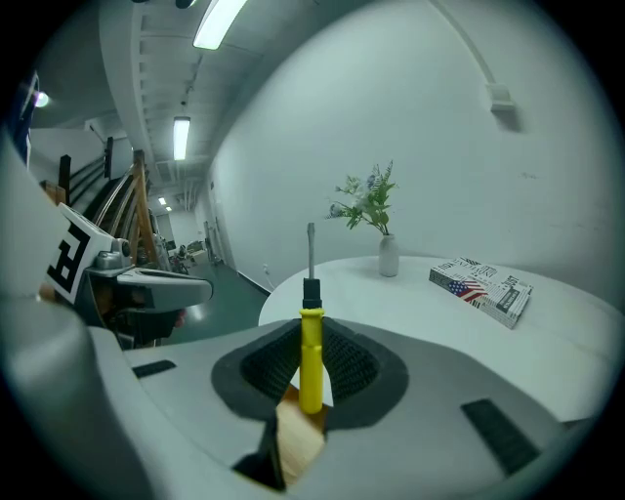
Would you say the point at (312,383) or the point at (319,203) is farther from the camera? point at (319,203)
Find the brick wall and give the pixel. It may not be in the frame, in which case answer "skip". skip
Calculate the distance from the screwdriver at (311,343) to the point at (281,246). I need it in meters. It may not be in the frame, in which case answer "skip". 1.176
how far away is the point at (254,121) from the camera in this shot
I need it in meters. 1.069
